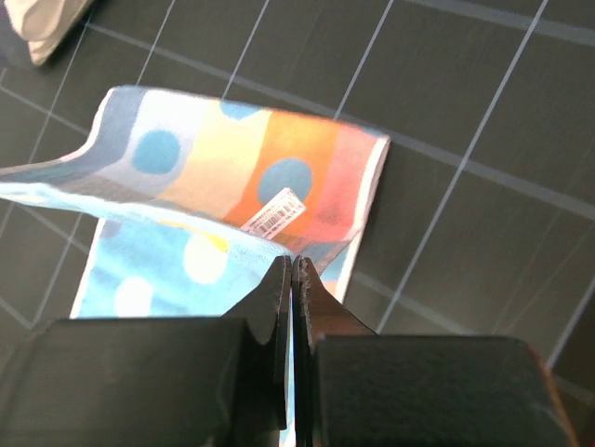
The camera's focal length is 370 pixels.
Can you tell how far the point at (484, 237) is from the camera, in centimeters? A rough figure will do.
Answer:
~25cm
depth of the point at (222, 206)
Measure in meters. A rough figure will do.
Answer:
~0.31m
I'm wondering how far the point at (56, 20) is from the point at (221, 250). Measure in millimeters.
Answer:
~303mm
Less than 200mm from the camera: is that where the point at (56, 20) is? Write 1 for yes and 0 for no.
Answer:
0
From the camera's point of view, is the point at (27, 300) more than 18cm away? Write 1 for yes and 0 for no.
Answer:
1
